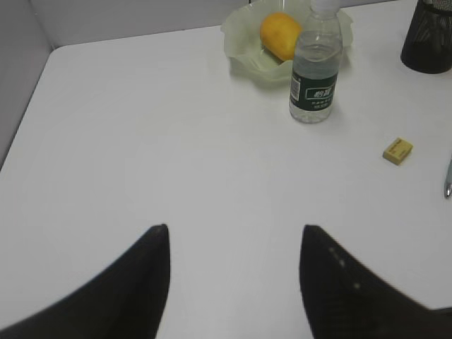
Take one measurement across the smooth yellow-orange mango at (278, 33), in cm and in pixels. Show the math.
True size ≈ 7.3 cm
Endpoints: (273, 53), (285, 13)
Size in the image = sqrt((285 - 273)^2 + (53 - 13)^2) = 42 px
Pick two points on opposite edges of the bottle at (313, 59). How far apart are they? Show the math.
True size ≈ 5.5 cm
Endpoints: (294, 57), (339, 64)
Size in the image = sqrt((339 - 294)^2 + (64 - 57)^2) = 46 px
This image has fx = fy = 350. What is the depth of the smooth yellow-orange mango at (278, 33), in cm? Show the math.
Distance = focal length * true size / size in the image = 350 * 7.3 / 42 = 60.8 cm
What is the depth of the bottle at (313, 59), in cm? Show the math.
Distance = focal length * true size / size in the image = 350 * 5.5 / 46 = 41.8 cm
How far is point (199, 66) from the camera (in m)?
0.601
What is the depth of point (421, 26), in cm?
50.6
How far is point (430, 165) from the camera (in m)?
0.424
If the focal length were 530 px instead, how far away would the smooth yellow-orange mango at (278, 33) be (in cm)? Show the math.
Distance = focal length * true size / size in the image = 530 * 7.3 / 42 = 92.1 cm
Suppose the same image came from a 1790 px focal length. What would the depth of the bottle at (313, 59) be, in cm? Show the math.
Distance = focal length * true size / size in the image = 1790 * 5.5 / 46 = 214.0 cm
